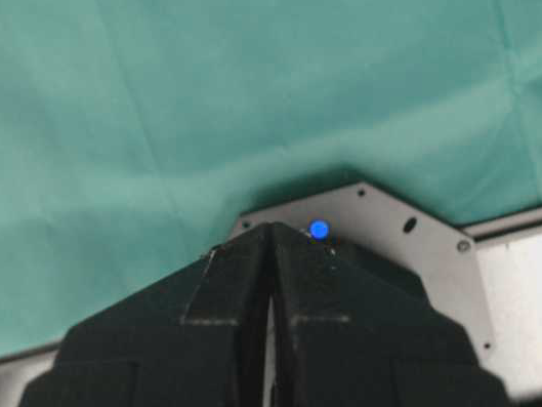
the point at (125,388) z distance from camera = 3.1 inches
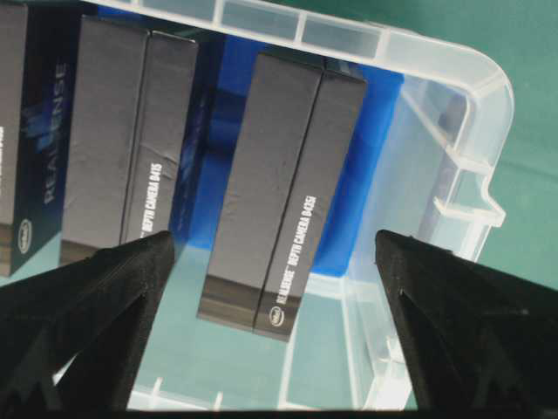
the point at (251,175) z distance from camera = 10.8 inches
